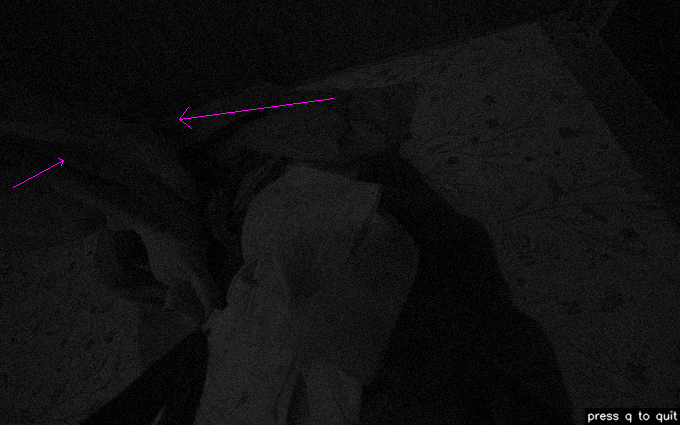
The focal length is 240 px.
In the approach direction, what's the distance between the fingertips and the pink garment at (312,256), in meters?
About 0.084 m
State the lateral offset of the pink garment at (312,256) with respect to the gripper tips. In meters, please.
Left: 0.010 m
